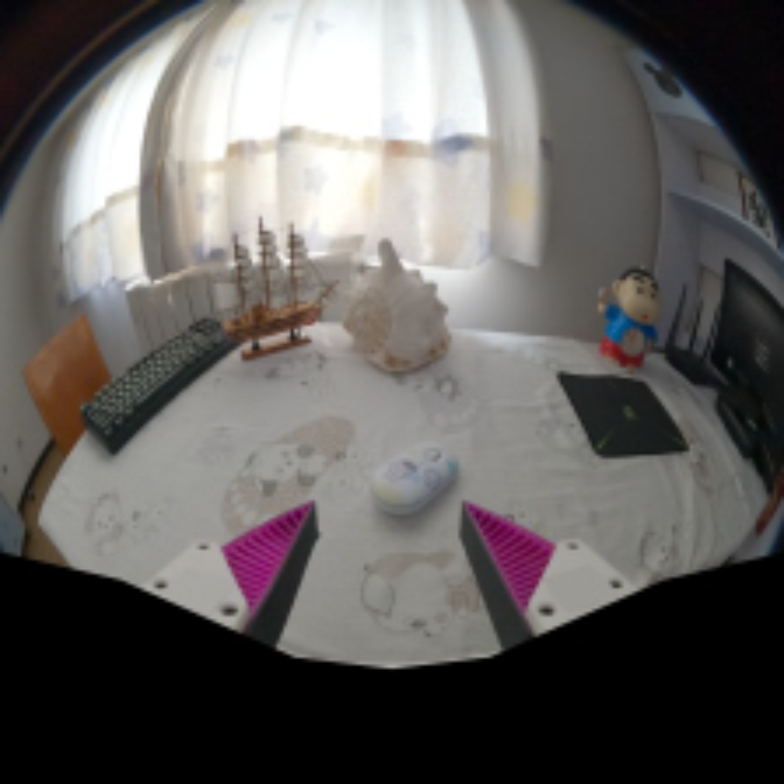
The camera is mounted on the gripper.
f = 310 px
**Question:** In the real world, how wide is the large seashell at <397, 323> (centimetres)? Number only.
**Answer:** 17.5

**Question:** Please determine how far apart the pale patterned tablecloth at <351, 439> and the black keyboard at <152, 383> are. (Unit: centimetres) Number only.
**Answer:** 33.0

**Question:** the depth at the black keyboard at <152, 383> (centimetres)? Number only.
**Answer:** 36.2

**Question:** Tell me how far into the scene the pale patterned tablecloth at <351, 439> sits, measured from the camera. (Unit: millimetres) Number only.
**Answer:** 359

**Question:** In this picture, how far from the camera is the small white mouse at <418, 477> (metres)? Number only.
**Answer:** 0.284

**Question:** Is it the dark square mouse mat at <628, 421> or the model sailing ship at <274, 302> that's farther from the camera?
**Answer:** model sailing ship

